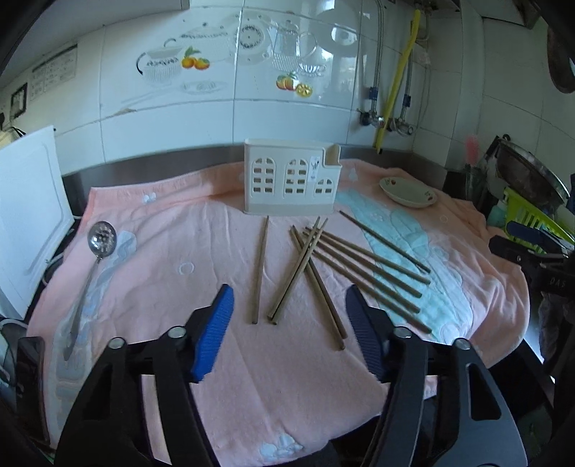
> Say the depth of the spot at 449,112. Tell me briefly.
About 518 mm.
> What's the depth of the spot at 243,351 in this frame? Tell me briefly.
Somewhere near 205 mm.
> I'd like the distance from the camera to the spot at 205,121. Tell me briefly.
Approximately 434 mm.
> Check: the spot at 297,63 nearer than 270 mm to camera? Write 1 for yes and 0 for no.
0
